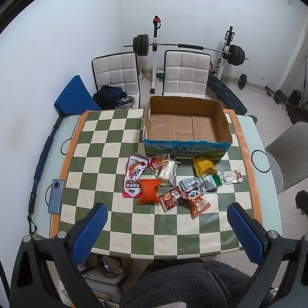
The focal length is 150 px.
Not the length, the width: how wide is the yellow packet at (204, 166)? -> 79 mm or so.
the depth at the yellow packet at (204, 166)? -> 546 mm, roughly.
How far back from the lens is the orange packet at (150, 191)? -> Roughly 487 mm from the viewpoint.
